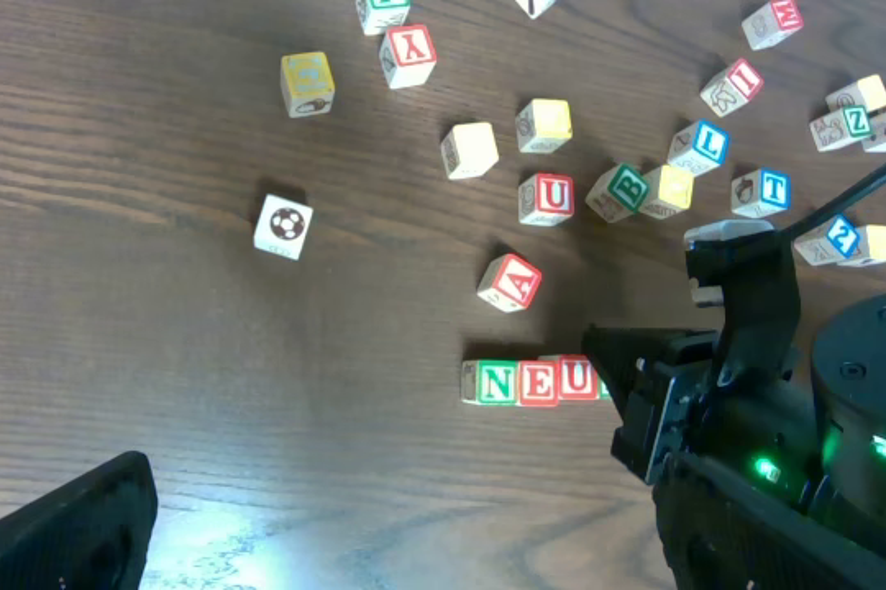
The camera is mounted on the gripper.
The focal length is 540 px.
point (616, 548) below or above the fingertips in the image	Below.
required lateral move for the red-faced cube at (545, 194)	Right.
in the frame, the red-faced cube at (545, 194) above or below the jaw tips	Above.
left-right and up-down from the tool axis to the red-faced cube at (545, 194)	10.5 centimetres right, then 3.2 centimetres down.
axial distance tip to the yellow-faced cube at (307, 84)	31.1 centimetres.
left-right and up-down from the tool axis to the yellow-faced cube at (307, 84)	6.3 centimetres left, then 4.3 centimetres up.
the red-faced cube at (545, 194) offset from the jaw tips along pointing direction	31.1 centimetres.
